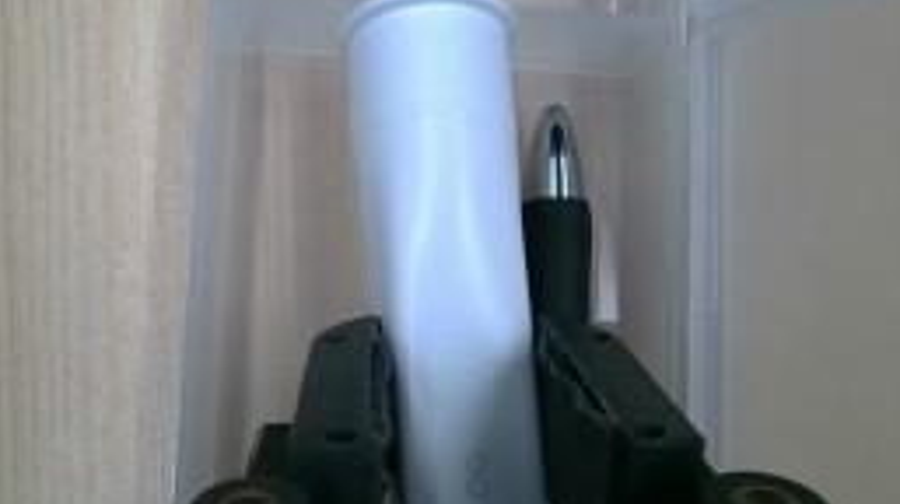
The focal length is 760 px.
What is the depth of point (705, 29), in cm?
13.3
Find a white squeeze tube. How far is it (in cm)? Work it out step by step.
Position in the image: (425, 36)
Edges: (388, 330), (531, 319)
Apparent span = sqrt((531 - 388)^2 + (330 - 319)^2) = 143 px
Real span ≈ 1.7 cm
Distance = focal length * real span / apparent span = 760 * 1.7 / 143 = 9.0 cm
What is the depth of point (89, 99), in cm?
12.5
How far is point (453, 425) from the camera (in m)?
0.090
